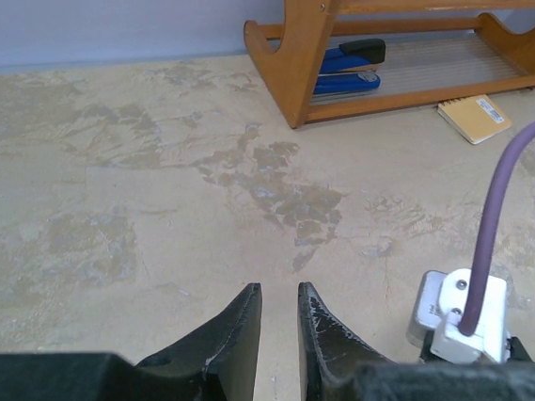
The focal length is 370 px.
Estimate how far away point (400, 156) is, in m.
0.485
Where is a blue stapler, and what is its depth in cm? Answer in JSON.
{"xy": [354, 54], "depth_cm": 48.6}
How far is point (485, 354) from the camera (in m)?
0.173
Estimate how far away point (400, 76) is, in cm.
57.8
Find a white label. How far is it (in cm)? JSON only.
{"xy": [484, 104], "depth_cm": 57.4}
